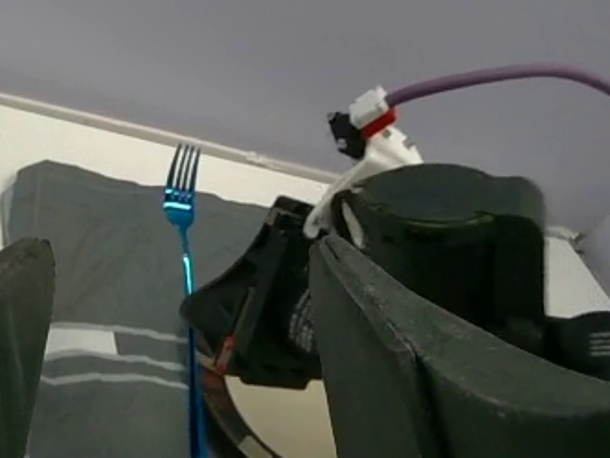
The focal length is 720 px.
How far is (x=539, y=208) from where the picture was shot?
277 millimetres

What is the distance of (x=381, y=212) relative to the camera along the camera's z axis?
0.926ft

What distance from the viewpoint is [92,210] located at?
25.39 inches

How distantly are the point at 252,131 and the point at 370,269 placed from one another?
752 millimetres

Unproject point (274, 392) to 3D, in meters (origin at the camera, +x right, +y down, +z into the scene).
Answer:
(-0.026, 0.132, 0.599)

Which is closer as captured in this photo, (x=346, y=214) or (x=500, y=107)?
(x=346, y=214)

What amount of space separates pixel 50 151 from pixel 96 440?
1.071 feet

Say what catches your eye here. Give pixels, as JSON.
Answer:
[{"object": "fork", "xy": [180, 208]}]

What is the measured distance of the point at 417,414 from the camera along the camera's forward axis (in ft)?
0.254

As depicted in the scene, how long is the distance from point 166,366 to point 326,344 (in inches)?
17.60

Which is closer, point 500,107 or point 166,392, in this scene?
point 166,392

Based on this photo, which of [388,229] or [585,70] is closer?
[388,229]

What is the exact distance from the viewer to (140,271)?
0.618m

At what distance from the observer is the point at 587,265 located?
1.155 meters

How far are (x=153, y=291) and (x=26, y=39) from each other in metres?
0.309

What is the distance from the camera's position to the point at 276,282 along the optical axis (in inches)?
14.76

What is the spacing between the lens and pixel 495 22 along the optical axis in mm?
839

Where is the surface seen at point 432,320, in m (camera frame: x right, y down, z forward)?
(0.017, 0.012, 0.101)
